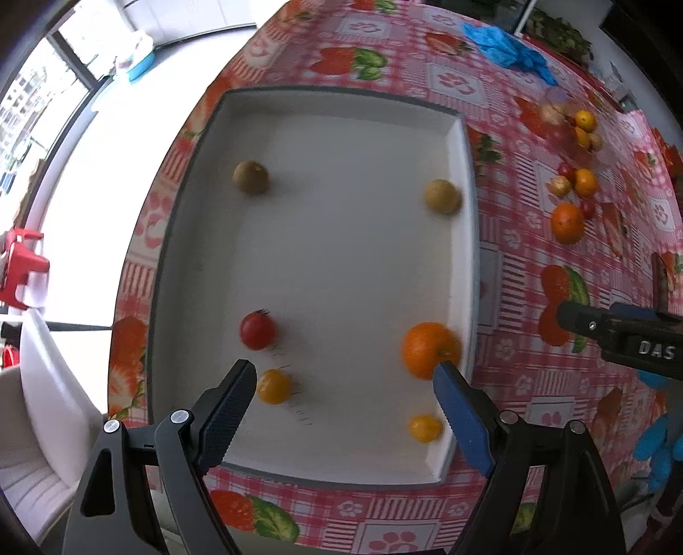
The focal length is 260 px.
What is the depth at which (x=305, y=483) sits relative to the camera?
0.456 feet

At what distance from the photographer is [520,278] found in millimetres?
192

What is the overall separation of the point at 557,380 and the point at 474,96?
1.067ft

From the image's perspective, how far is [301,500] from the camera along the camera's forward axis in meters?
0.164

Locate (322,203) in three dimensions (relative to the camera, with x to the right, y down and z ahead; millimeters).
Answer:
(-17, -67, 193)

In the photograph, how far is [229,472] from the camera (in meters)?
0.166

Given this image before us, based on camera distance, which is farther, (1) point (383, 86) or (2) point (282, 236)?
(1) point (383, 86)

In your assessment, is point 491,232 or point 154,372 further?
point 491,232

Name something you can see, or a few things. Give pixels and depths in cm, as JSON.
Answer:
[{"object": "brown round fruit", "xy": [251, 178], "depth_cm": 17.9}, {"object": "orange", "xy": [431, 349], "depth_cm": 15.2}, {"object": "yellow tomato", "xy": [275, 386], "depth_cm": 15.7}, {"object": "red tomato", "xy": [256, 329], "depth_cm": 15.9}, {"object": "white tray", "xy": [462, 239], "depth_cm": 17.6}, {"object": "small yellow fruit", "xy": [424, 427], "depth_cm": 16.1}]

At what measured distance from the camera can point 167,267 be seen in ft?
0.523

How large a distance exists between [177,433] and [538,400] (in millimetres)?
263

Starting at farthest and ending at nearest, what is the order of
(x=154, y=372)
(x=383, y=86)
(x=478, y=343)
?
1. (x=383, y=86)
2. (x=478, y=343)
3. (x=154, y=372)

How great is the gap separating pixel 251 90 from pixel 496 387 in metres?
0.329

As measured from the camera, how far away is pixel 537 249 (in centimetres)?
19.7

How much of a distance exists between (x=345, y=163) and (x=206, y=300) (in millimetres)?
155

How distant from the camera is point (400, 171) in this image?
200 millimetres

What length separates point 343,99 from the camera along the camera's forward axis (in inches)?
7.28

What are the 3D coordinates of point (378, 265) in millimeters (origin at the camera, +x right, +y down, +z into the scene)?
(25, -19, 188)
